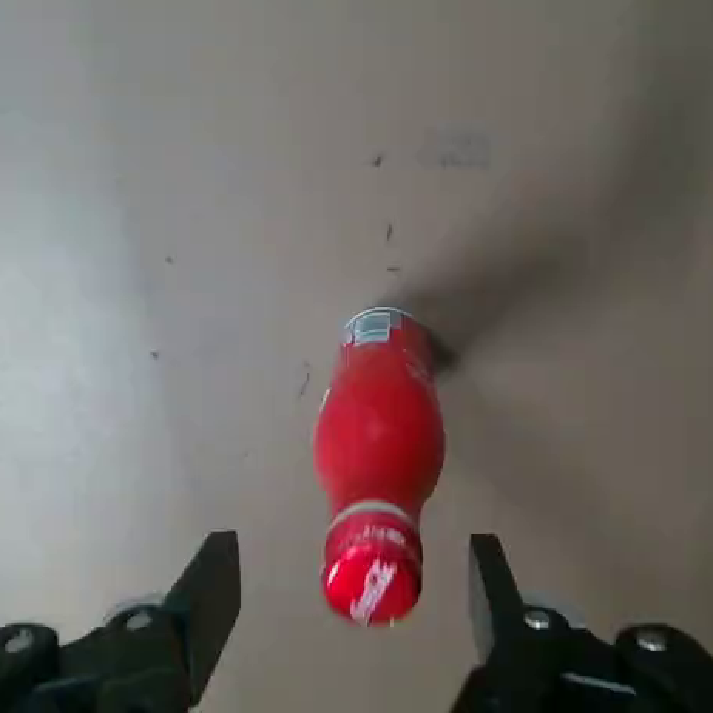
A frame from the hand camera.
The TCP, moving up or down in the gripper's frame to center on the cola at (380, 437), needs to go 0.020 m up.
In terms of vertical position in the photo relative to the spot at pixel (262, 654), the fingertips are further up.
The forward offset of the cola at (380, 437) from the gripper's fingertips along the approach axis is 0.041 m.
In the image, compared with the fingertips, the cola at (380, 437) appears higher.
